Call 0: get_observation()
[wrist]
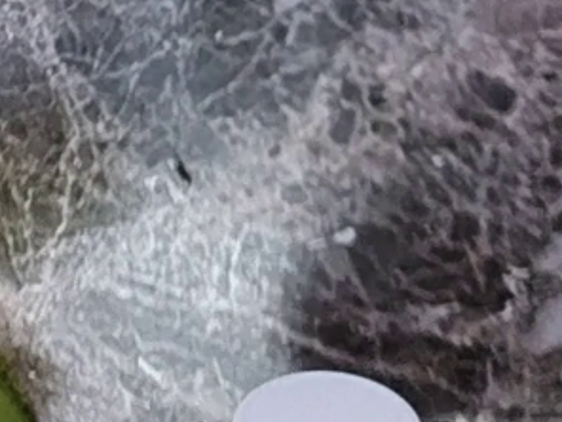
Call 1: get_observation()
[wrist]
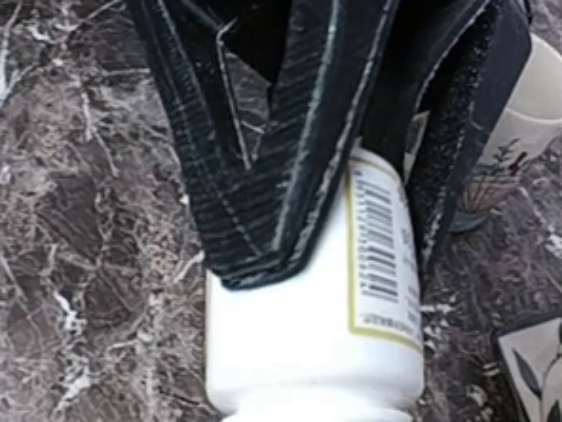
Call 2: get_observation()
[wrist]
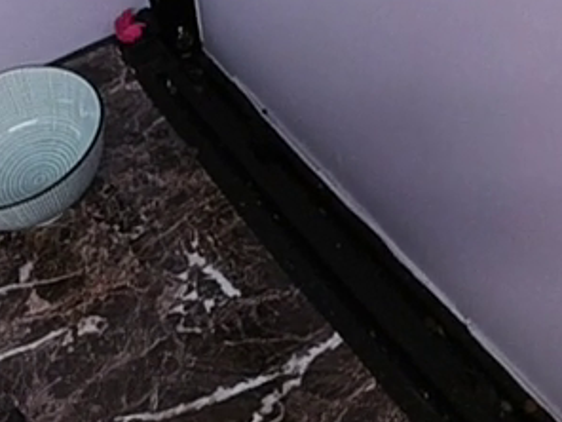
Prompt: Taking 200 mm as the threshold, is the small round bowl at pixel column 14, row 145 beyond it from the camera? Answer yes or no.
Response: Yes.

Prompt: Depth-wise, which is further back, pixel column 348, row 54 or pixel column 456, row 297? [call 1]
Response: pixel column 456, row 297

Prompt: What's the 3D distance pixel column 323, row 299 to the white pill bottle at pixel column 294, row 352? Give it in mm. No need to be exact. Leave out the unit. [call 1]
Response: 8

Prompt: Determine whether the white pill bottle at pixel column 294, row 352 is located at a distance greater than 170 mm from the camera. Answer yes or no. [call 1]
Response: No.

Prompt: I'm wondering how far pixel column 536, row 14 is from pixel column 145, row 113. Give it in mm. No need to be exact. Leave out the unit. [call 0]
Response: 64

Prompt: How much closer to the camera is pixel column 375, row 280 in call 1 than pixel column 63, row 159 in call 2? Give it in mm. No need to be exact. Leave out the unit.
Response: 278

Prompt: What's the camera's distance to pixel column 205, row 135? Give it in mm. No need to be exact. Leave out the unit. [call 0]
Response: 104

